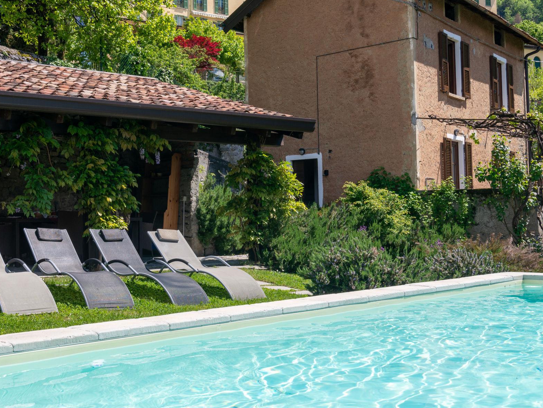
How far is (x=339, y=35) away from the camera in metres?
18.0

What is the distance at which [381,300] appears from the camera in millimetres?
9044

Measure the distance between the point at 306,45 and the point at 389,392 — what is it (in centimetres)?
1450

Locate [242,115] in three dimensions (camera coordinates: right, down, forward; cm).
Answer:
(-51, -157, 1175)

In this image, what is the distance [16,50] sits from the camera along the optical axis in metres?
17.3

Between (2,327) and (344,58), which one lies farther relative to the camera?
(344,58)

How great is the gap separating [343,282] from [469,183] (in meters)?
10.3

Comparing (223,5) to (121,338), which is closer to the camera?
(121,338)

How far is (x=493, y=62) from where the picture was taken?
21.0 m

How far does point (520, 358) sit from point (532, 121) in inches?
401

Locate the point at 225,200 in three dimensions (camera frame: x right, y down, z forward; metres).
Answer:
(-1.03, -0.09, 14.71)

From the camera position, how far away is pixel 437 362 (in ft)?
20.6

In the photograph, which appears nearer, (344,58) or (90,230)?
(90,230)

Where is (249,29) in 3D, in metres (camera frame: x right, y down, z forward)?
(-0.68, -5.30, 19.94)

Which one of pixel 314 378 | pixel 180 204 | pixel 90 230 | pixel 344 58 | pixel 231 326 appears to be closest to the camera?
pixel 314 378

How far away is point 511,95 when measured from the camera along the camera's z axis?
73.8 ft

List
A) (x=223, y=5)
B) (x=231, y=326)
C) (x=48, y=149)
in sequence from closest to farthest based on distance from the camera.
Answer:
(x=231, y=326), (x=48, y=149), (x=223, y=5)

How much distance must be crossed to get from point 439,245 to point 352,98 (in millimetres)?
6181

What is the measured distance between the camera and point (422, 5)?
56.0ft

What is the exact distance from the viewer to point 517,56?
2314 centimetres

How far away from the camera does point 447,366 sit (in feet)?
20.2

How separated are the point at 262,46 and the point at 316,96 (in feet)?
8.51

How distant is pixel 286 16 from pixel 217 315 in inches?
537
